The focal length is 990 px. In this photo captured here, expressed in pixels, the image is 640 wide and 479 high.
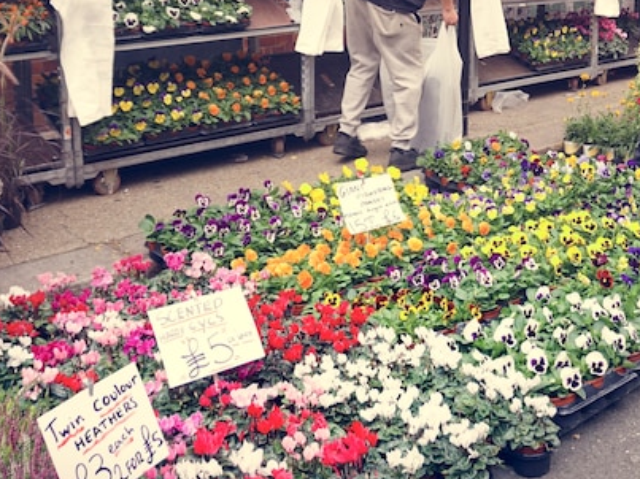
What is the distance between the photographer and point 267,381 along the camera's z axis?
144 inches

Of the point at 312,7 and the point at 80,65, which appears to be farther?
the point at 312,7

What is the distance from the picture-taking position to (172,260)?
449cm

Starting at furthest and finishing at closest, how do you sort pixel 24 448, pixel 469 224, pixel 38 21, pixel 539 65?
pixel 539 65 > pixel 38 21 > pixel 469 224 > pixel 24 448

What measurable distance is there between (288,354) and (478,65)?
6751 mm

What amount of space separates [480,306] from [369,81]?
3.30 meters

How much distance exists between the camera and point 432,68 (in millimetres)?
7358

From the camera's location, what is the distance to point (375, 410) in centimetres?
339

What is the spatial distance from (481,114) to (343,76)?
153 cm

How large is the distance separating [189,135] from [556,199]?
2645mm

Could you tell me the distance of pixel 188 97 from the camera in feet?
23.3

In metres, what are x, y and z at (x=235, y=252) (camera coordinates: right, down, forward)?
(-0.41, 0.07, 4.87)

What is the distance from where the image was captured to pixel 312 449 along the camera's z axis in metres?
3.09

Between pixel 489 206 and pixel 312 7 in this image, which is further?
pixel 312 7

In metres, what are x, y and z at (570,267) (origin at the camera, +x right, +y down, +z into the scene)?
(1.18, 0.13, 4.75)

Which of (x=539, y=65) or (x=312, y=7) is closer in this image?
(x=312, y=7)

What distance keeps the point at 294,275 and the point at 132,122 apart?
8.47ft

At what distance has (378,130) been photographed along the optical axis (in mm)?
8039

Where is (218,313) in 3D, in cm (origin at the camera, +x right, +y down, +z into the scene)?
(-34, 25, 334)

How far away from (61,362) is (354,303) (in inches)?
50.8

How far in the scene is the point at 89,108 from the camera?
608cm

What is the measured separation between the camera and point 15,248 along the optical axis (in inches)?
216

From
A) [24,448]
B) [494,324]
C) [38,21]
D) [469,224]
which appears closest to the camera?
[24,448]
